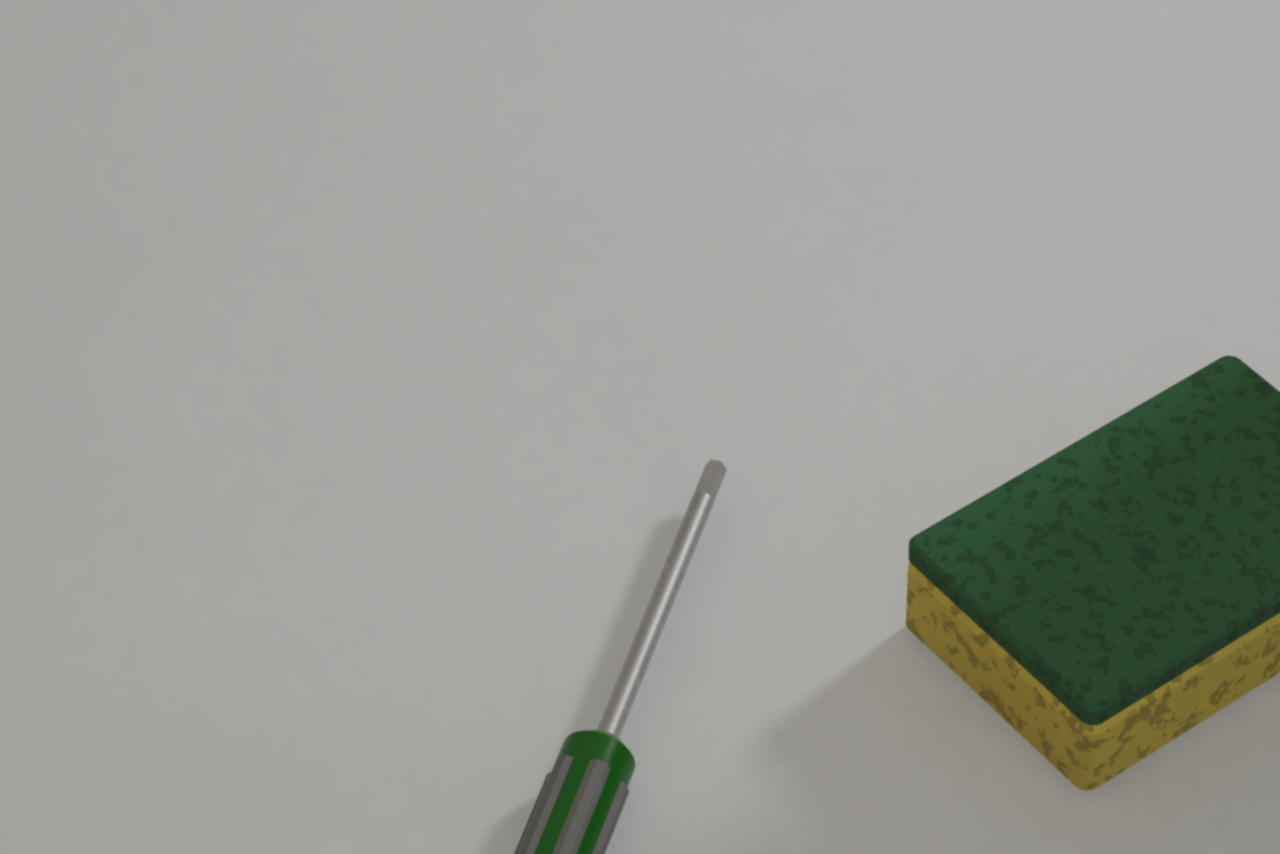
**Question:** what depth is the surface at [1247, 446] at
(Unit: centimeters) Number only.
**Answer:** 80.8

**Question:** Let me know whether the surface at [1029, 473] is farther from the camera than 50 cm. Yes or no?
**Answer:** Yes.

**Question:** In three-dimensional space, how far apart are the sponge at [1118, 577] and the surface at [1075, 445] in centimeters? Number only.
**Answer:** 3.7

